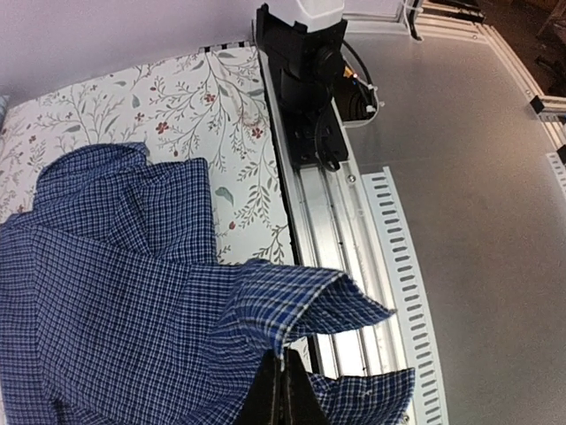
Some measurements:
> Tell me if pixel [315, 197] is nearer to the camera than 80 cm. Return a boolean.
True
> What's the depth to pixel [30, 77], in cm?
Its depth is about 40.2 cm.
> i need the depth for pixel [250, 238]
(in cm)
31.9 cm from the camera.
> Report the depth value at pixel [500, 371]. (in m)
Approximately 0.258 m.
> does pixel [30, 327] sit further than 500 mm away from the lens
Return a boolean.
False
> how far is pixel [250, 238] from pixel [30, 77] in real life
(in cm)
It's about 53.6 cm.
